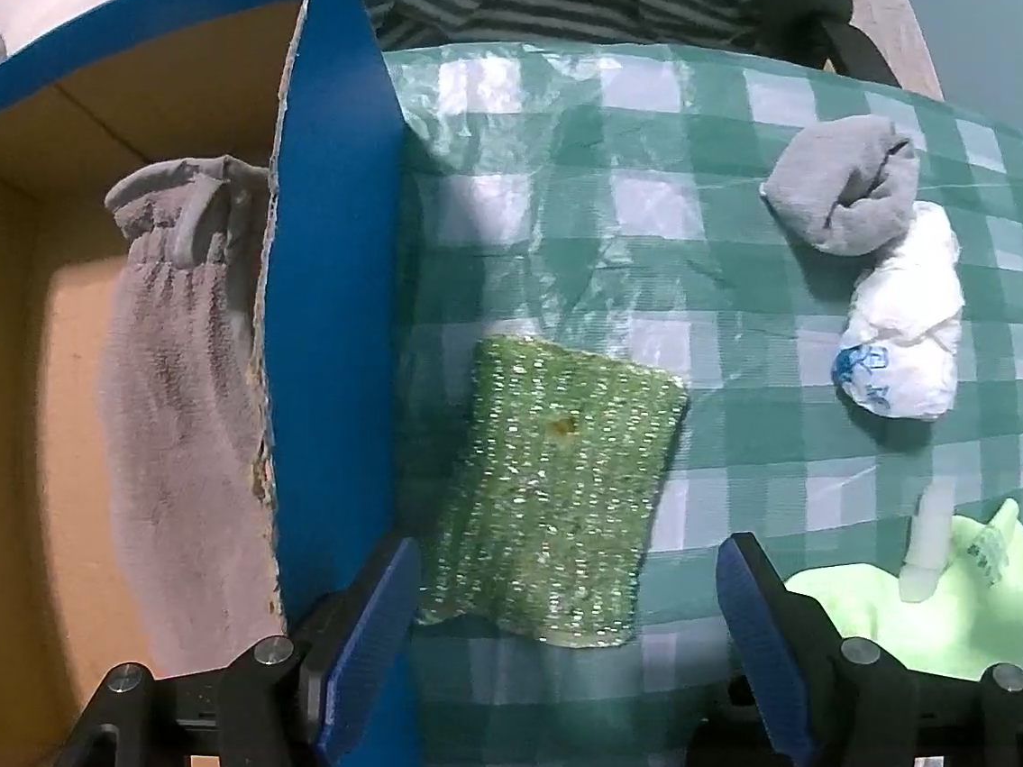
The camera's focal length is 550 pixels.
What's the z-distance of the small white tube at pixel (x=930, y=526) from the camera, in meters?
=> About 0.192 m.
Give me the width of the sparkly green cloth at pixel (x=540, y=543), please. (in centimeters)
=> My estimate is 6.9 cm.
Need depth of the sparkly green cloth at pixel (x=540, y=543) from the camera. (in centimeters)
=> It's about 18.2 cm away.
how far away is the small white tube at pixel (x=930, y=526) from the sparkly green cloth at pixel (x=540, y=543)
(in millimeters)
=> Approximately 163 mm.
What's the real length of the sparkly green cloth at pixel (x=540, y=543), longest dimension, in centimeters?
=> Estimated 10.5 cm.
